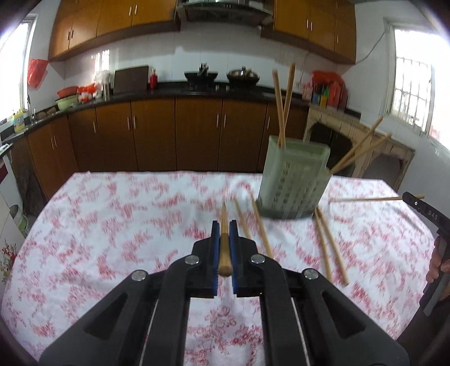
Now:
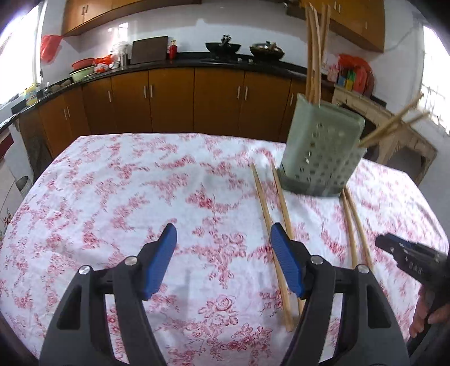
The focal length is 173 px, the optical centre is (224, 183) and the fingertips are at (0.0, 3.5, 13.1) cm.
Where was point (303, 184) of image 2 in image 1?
[278, 212]
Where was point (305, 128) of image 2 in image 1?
[276, 167]
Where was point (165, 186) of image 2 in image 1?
[164, 223]
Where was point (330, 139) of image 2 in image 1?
[297, 174]
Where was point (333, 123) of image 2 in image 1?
[298, 162]
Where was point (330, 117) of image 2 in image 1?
[295, 158]
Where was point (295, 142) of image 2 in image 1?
[269, 176]
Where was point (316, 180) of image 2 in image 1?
[289, 207]
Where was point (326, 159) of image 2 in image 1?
[296, 190]
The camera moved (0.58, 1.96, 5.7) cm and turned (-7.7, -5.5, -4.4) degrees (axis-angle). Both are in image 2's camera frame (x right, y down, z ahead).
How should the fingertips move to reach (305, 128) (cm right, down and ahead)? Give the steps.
Match in image 1: (276, 167)
Lens distortion: too large to triangulate
Estimated depth ~ 20.4 cm
Right of the camera ~ 10.8 cm
Down from the camera ~ -7.4 cm
From the fingertips = (right, down, depth) - fingertips = (10.8, -7.4, 20.4) - (0.0, 3.5, 13.1) = (10.8, -10.9, 7.3) cm
Would closing now pinch that exact spot? no
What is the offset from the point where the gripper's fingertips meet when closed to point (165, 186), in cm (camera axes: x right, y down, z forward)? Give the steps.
Match in image 1: (164, 223)
Lens distortion: too large to triangulate
Estimated depth ~ 25.4 cm
Right of the camera ~ -9.0 cm
Down from the camera ~ 0.4 cm
From the fingertips = (right, down, depth) - fingertips = (-9.0, 0.4, 25.4) - (0.0, 3.5, 13.1) = (-9.0, -3.1, 12.3) cm
Would closing now pinch that exact spot? no
